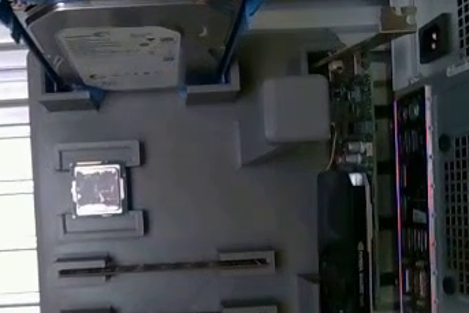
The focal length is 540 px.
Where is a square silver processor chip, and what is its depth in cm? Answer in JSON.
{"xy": [97, 183], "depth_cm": 35.9}
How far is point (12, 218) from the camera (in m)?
0.377
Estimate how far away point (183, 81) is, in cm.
34.6
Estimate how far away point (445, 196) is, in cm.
31.0
